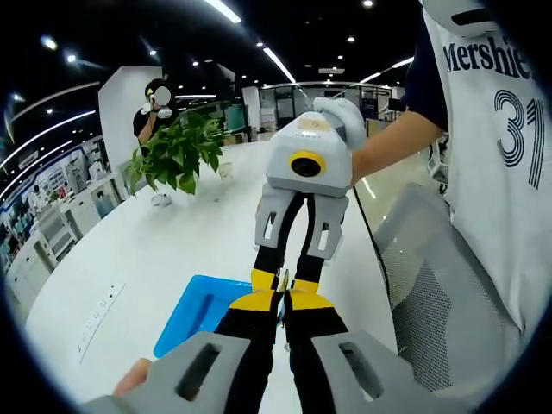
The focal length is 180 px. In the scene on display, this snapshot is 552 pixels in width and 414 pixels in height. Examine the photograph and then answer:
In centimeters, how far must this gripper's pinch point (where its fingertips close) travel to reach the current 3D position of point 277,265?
3.8

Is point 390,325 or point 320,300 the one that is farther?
point 390,325

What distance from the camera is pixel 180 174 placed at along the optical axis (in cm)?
53.4

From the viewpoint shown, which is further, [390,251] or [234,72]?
[234,72]

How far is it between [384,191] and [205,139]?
2483 mm

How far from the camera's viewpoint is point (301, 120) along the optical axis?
0.134m

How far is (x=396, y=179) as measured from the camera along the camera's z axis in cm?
258.5

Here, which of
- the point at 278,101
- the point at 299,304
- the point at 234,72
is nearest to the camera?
the point at 299,304

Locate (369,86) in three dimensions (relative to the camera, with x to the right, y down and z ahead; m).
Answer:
(3.127, -4.255, 4.758)

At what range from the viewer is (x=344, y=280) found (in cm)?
30.4

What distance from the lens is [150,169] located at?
0.486 metres

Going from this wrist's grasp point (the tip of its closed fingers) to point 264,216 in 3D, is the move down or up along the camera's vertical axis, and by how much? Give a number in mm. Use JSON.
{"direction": "up", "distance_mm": 51}

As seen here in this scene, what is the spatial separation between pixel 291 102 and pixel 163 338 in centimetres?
676.3

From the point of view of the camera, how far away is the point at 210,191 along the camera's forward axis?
28.92 inches

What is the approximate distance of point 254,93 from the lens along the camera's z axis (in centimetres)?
550.7

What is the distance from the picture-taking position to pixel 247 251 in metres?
0.404

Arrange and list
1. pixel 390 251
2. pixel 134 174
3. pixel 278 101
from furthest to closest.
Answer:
pixel 278 101 → pixel 134 174 → pixel 390 251

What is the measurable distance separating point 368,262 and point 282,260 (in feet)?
0.841

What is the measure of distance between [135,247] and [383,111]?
6.353 m

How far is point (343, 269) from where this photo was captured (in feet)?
1.077

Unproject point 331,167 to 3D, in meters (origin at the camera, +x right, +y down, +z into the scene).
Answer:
(0.039, -0.031, 0.133)

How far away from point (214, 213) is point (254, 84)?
645.0cm

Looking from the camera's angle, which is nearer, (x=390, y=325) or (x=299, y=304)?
(x=299, y=304)

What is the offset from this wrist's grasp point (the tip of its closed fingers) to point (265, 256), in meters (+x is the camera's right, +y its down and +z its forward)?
(-0.016, -0.016, 0.040)

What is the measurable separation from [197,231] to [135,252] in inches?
8.53

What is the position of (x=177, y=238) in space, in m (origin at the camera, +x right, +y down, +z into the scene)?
(-0.297, 0.086, 0.464)

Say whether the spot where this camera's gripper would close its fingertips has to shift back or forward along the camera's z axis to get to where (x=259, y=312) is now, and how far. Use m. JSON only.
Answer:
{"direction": "back", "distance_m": 0.035}
